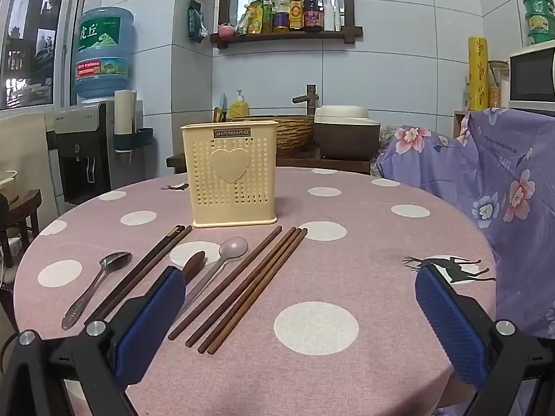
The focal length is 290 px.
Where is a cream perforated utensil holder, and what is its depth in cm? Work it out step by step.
Pixel: (230, 159)
Opposite edges: (188, 176), (274, 171)
Apparent size = sqrt((274 - 188)^2 + (176 - 171)^2) = 86 px
Real size: about 12.9 cm
Depth = focal length * real size / apparent size = 290 * 12.9 / 86 = 43.5 cm
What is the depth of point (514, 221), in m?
0.65
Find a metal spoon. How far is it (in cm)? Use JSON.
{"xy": [119, 260], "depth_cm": 30.5}
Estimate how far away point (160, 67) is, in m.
1.04
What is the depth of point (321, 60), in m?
1.33
